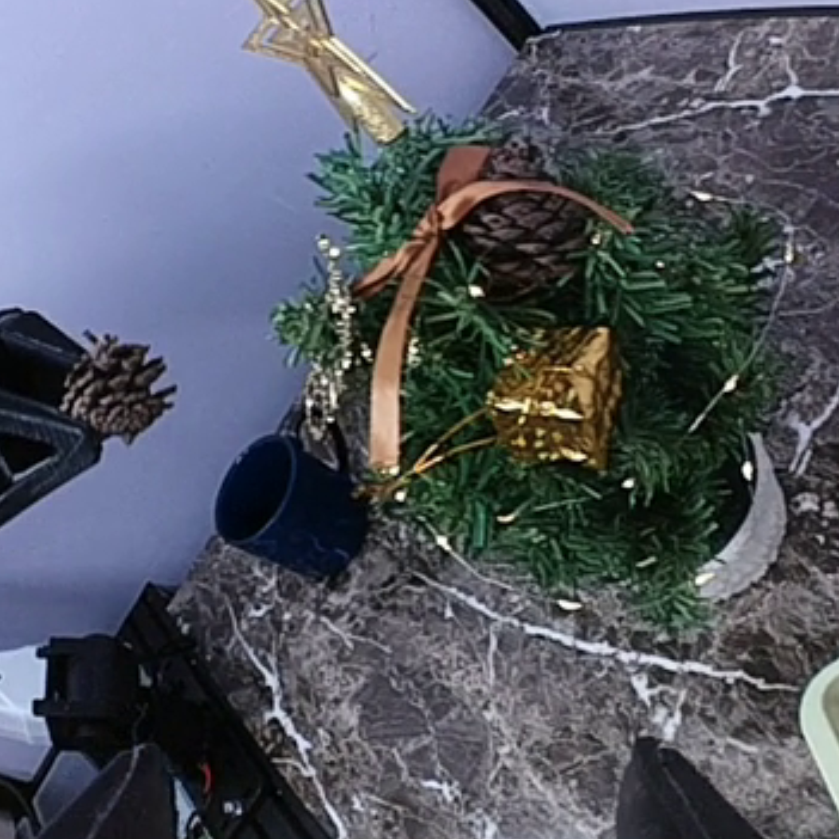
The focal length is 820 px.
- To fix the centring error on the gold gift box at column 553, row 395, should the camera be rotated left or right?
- right
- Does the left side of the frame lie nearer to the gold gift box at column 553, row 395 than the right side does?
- no
